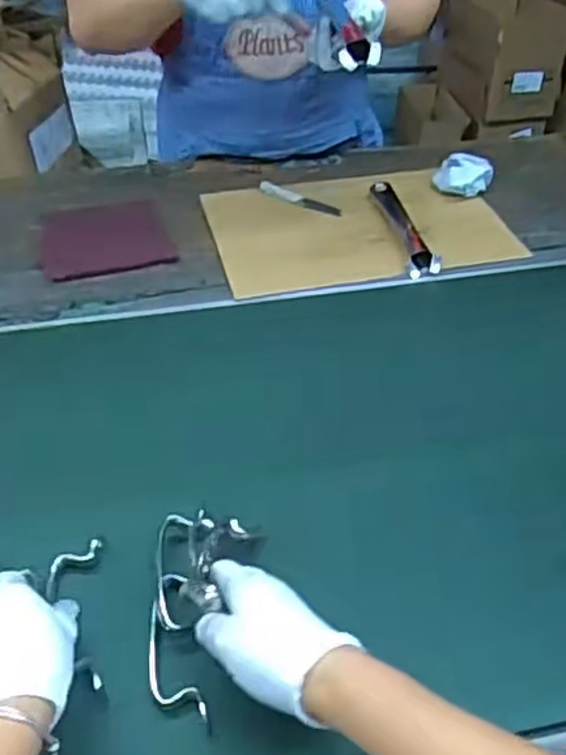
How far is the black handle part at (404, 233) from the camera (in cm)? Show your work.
Edge pixels: (382, 181), (429, 275)
True size ≈ 13.2 cm
Size in the image = √((429 - 382)² + (275 - 181)²) = 105 px
Focal length ≈ 760 px
Distance from the camera = focal length × true size / size in the image = 760 × 13.2 / 105 = 95.5 cm
